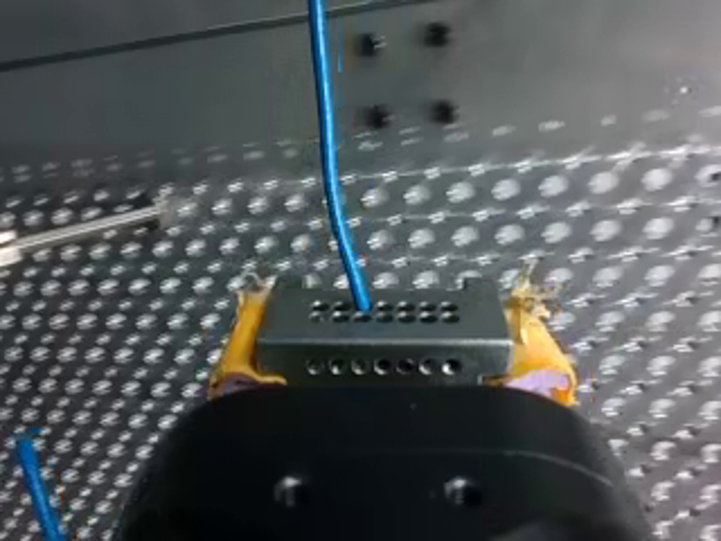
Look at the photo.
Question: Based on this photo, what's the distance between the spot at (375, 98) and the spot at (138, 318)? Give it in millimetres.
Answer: 181 millimetres

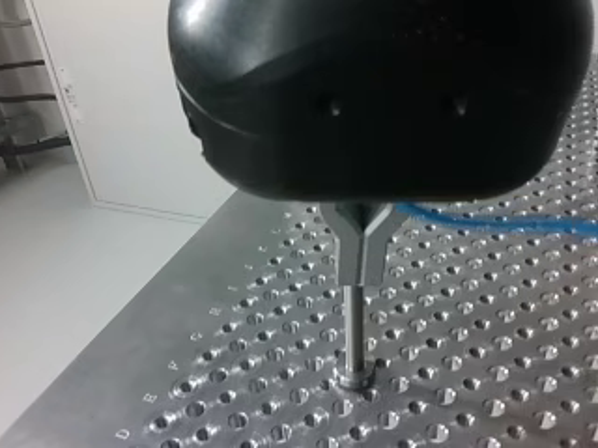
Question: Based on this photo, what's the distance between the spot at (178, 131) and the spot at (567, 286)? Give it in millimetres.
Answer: 1356 millimetres

